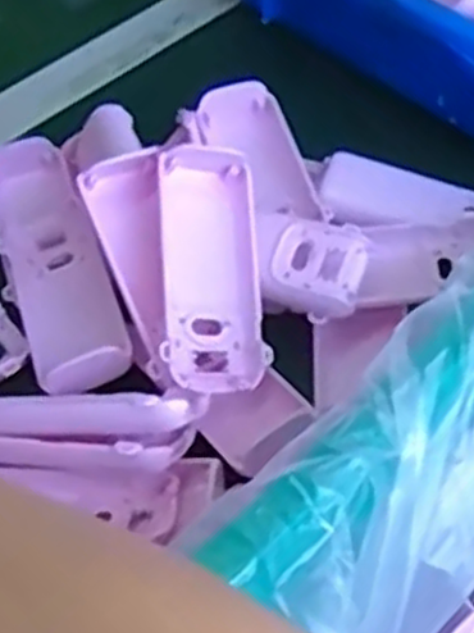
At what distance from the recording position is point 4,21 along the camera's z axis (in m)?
0.685

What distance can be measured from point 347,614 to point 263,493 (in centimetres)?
5.6

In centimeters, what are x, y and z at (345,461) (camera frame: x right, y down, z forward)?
(3.8, 5.1, 34.1)

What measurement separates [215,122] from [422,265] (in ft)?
0.461

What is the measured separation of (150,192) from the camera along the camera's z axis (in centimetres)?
44.5

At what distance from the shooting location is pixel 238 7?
64.0 cm

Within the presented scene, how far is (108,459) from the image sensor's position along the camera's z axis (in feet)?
1.257

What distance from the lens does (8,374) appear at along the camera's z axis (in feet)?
1.468

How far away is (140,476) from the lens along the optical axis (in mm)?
395

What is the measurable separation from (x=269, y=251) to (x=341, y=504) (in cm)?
14.0

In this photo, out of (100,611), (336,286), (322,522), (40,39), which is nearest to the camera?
(100,611)

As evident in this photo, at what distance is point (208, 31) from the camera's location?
635mm

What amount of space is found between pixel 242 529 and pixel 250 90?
0.882ft

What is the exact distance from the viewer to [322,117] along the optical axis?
2.304ft

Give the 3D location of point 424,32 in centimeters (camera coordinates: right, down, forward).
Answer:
(9.7, -14.6, 49.7)

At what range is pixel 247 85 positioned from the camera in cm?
51.9

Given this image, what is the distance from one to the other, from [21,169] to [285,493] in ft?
0.894

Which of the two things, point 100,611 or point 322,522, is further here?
point 322,522

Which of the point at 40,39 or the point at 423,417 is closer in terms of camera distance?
the point at 423,417

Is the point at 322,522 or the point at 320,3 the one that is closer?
the point at 322,522

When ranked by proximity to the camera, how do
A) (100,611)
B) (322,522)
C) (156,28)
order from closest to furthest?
1. (100,611)
2. (322,522)
3. (156,28)

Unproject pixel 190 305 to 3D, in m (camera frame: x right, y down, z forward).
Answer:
(-0.020, -0.005, 0.424)

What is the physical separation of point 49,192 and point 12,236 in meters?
0.037
